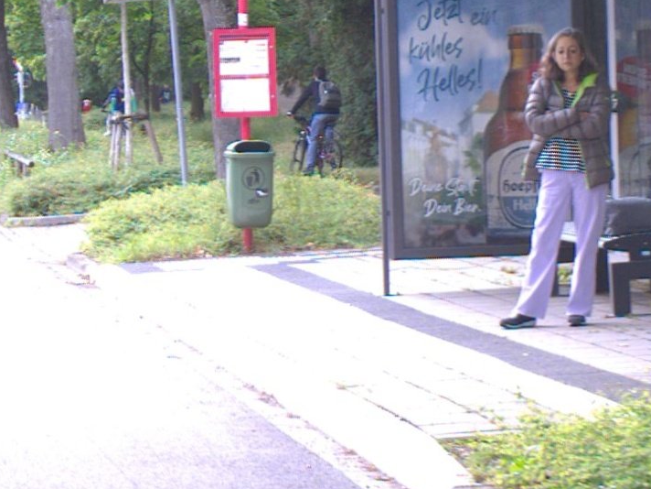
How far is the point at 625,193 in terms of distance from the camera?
17.2 metres

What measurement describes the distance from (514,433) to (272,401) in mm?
3302

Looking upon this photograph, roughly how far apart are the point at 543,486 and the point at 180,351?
8.59 metres

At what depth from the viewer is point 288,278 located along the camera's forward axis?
895 inches

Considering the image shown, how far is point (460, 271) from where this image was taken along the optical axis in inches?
884

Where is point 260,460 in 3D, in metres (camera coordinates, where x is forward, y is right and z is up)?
(13.04, -0.27, -0.89)

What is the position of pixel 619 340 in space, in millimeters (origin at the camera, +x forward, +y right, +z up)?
(16280, 1509, -488)

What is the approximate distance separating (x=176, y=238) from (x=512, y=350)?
1083 centimetres

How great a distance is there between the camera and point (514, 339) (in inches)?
658

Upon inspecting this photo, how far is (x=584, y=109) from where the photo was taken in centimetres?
1722

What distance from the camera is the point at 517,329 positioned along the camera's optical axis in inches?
676

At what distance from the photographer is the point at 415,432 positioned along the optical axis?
1279 cm

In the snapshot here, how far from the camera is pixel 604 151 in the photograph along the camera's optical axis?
56.2 ft

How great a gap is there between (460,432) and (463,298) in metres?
7.47

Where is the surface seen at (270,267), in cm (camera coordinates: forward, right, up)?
(2408, -42, -18)

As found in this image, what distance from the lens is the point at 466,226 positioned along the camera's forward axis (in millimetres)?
20368

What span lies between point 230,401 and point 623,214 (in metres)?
2.85
